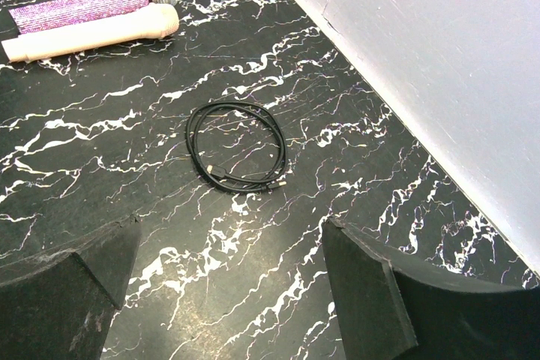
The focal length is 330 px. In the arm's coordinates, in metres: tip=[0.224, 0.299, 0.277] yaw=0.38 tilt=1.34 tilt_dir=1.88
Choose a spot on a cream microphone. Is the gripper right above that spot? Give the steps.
Cream microphone: at (151, 22)
Spot straight below the gripper: (170, 294)
Offset right in the image ≈ -0.067 m
Offset up in the image ≈ 0.368 m
Image right, in the arm's axes = (cos(yaw), sin(yaw)) = (cos(0.38), sin(0.38)) = (0.929, 0.371)
Image up, in the arm's axes = (-sin(yaw), cos(yaw)) = (-0.371, 0.929)
Move = offset right × image right + offset up × image up = -0.067 × (0.929, 0.371) + 0.368 × (-0.371, 0.929) = (-0.199, 0.317) m
New position = tip + move = (0.224, 0.299) + (-0.199, 0.317) = (0.025, 0.616) m
Length of the move = √((-0.199)² + 0.317²) = 0.374 m
Lined up (within 0.02 m)? 0.374 ≥ 0.02, so no
